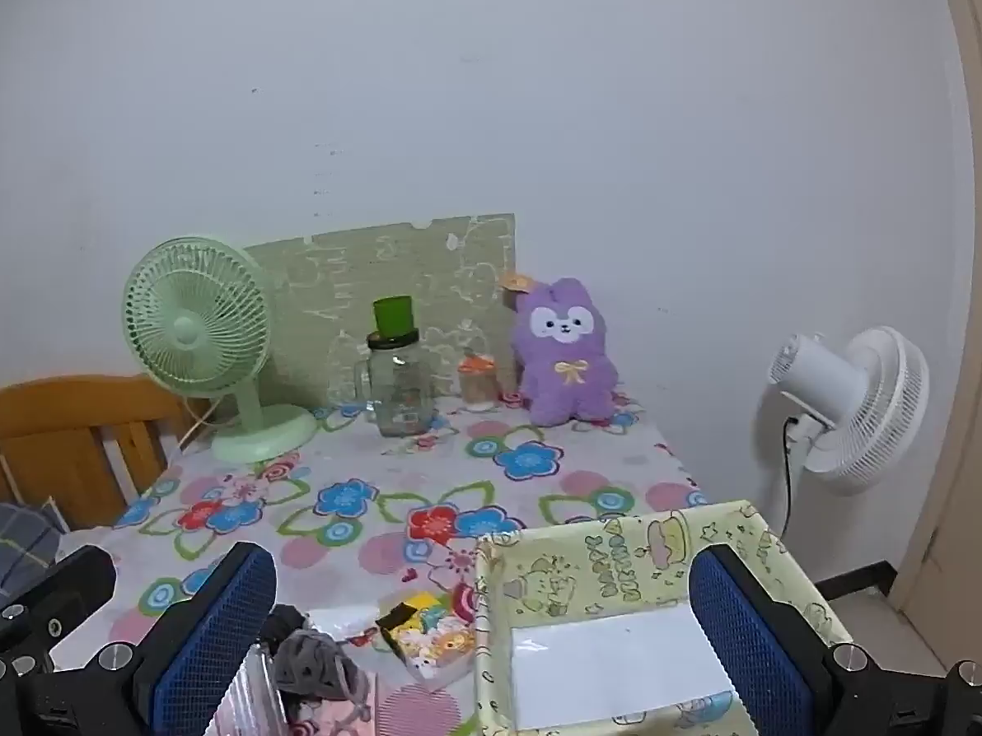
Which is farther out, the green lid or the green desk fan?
green lid
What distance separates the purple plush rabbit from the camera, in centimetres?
66.8
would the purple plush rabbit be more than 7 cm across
yep
